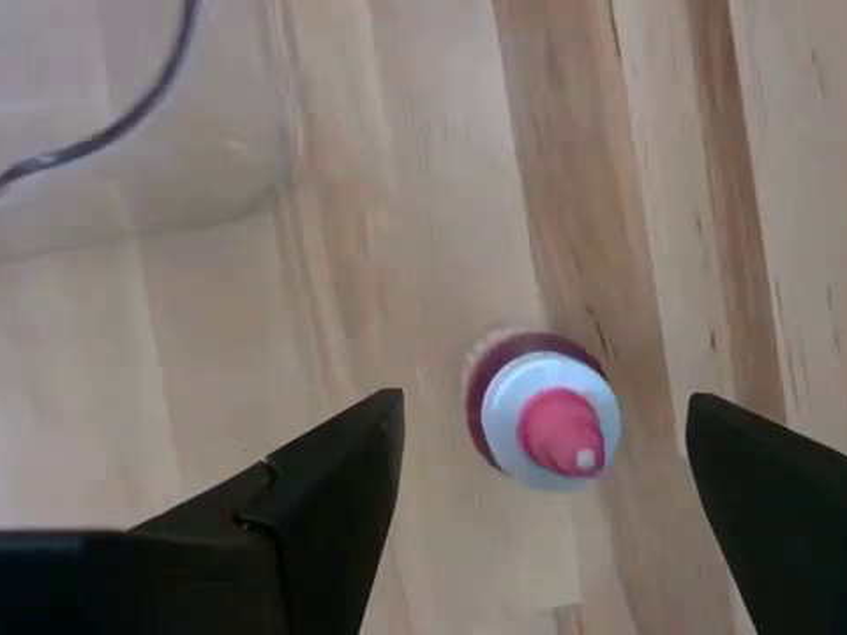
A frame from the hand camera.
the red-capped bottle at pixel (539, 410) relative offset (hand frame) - 0.4cm to the left, 0.2cm up, 0.2cm forward
